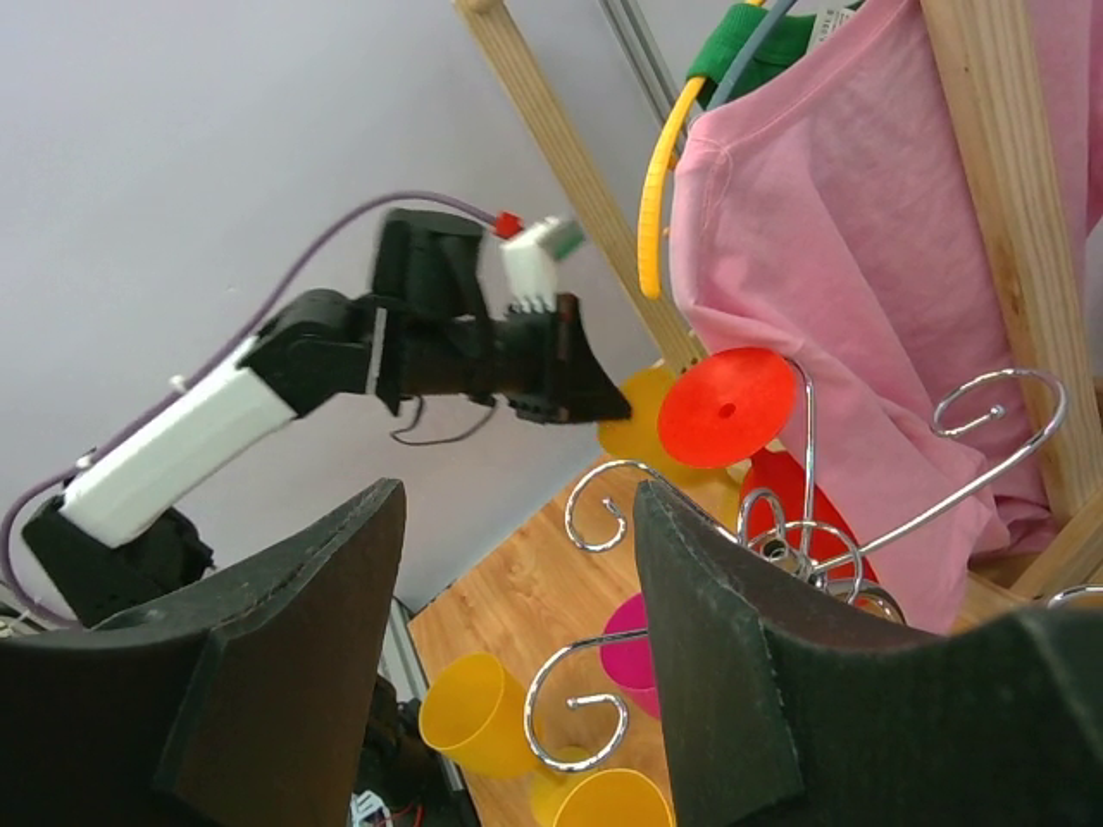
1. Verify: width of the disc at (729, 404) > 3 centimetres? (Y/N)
Y
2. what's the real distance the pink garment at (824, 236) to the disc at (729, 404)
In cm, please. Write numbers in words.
ten centimetres
